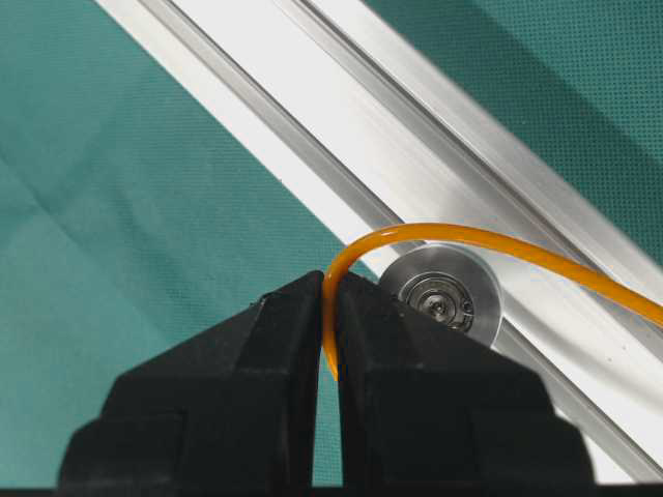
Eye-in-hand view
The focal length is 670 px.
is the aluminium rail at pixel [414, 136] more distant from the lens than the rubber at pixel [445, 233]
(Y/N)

Y

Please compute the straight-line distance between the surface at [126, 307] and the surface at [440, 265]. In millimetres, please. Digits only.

158

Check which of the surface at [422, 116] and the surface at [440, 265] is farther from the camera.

surface at [422, 116]

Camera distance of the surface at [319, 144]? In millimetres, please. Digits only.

219

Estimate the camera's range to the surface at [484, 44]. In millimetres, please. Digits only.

217

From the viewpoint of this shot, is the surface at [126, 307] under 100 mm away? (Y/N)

N

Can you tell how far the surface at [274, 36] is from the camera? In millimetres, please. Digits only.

219

